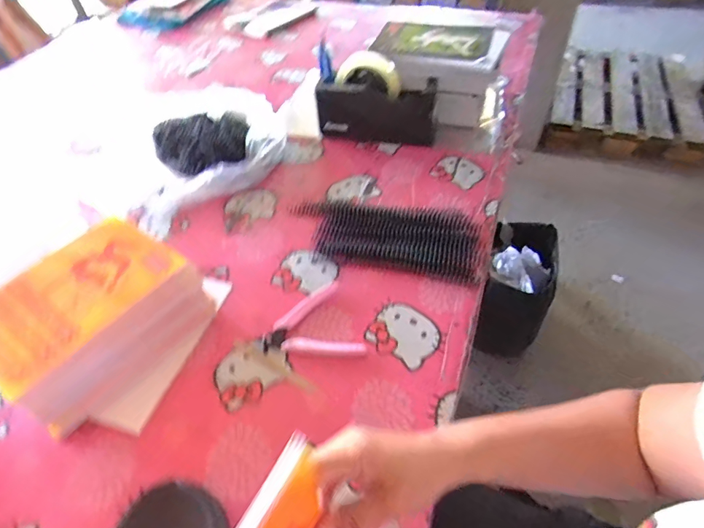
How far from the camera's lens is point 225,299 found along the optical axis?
53.0 centimetres

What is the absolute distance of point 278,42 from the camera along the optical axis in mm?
1108

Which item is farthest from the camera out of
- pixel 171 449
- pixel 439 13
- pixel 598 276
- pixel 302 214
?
pixel 598 276

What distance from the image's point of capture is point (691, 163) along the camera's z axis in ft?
6.59

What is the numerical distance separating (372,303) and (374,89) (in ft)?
1.22

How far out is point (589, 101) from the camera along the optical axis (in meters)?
2.17

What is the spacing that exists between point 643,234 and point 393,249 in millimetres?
1337

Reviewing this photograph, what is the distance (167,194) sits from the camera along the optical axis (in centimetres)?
64.5

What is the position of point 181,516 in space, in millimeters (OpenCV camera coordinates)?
(-144, 213, 361)

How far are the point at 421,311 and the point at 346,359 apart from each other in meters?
0.11

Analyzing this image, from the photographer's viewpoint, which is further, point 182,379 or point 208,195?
point 208,195

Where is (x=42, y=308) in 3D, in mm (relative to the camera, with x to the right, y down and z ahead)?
(-318, 46, 441)

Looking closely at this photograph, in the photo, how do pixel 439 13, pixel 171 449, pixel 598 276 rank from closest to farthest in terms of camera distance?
pixel 171 449, pixel 439 13, pixel 598 276

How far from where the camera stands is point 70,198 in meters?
0.70

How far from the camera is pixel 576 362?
1.51 metres

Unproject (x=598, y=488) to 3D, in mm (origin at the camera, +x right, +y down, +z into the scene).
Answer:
(201, 184, 350)

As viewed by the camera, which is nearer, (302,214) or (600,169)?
(302,214)

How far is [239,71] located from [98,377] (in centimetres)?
81.3

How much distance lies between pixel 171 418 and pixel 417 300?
30.0cm

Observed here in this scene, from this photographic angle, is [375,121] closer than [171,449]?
No

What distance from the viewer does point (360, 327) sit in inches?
19.97

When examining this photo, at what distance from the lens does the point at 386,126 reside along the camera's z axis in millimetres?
743

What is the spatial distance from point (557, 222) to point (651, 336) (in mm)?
487
